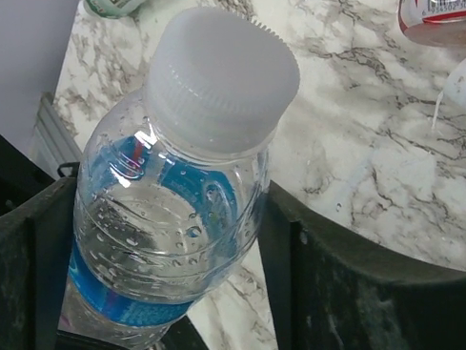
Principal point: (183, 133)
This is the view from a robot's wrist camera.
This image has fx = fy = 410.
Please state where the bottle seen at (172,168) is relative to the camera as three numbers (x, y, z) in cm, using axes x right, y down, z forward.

-0.3, 0.9, 10.8

